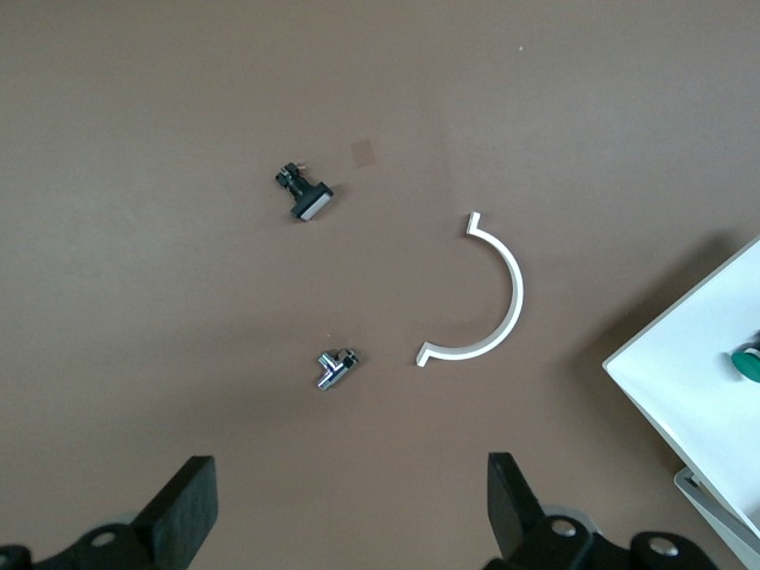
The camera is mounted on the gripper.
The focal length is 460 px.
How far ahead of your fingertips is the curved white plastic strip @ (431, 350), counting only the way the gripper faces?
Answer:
Around 39.0 cm to go.
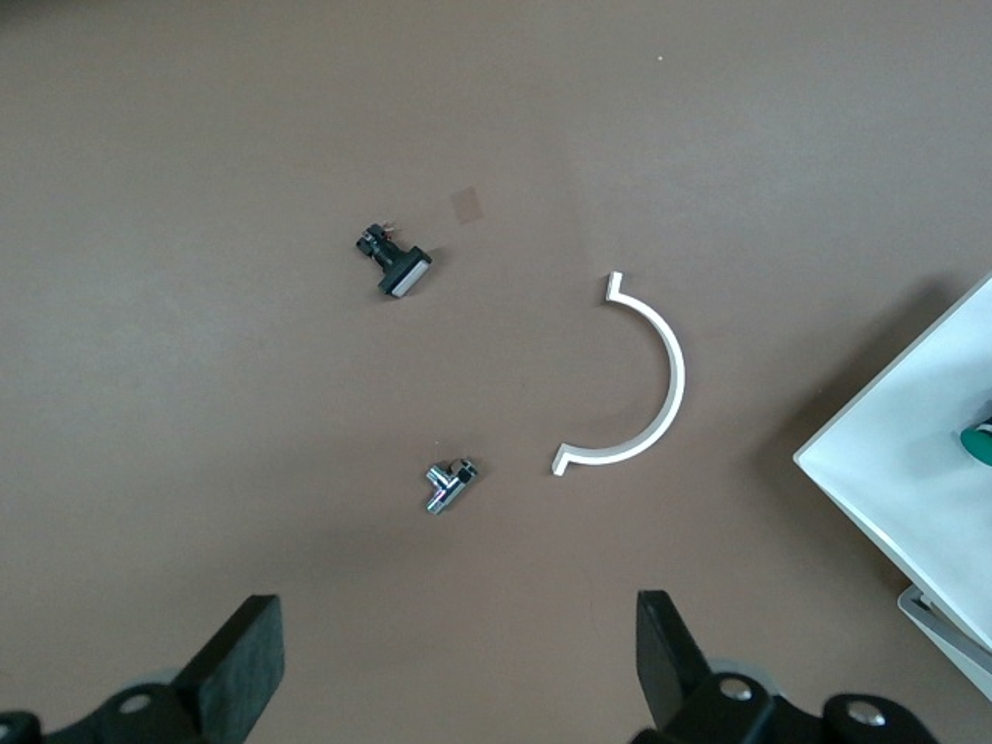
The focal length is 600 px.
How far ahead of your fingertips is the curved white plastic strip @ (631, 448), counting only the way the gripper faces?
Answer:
Around 39.2 cm to go.
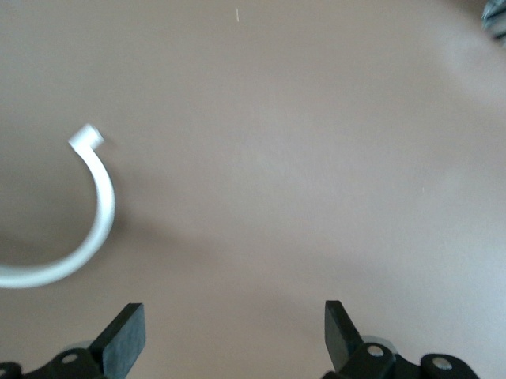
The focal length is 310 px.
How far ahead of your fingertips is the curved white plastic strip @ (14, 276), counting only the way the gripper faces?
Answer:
Around 13.1 cm to go.
